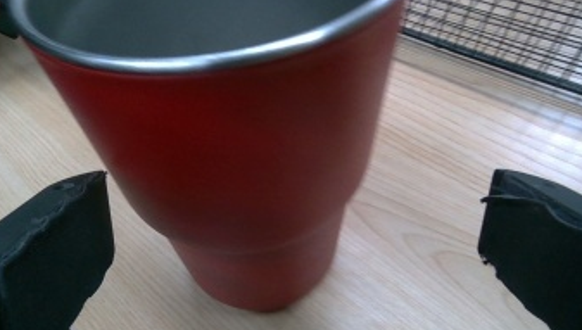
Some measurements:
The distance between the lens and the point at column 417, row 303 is 16.0 cm.
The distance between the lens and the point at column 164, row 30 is 11.8 cm.
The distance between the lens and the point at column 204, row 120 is 6.4 cm.
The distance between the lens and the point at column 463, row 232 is 18.1 cm.
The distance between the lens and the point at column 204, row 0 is 12.2 cm.
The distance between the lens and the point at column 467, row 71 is 25.7 cm.
